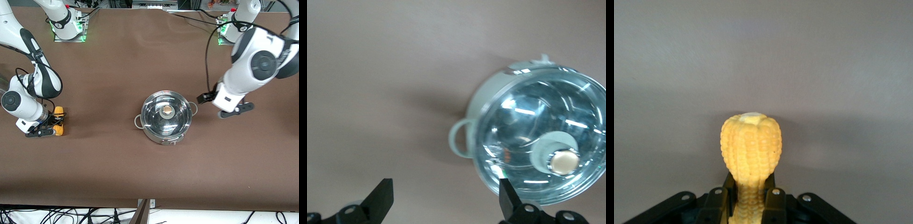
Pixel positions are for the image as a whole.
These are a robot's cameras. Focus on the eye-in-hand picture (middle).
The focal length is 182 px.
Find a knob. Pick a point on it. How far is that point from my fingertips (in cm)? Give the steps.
Where the fingertips would meet: pixel (446, 182), depth: about 16.4 cm
Knob: pixel (564, 162), depth: about 23.1 cm
Ahead = object depth - fingertip depth = 23.1 - 16.4 = 6.7 cm
Right of the fingertips: about 14.7 cm
Down from the fingertips: about 0.0 cm
Total distance = sqrt(ahead^2 + right^2 + down^2) = sqrt(6.7^2 + 14.7^2 + 0.0^2) = 16.2 cm
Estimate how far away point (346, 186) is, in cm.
45.4
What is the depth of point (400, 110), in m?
0.406
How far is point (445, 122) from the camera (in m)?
0.417
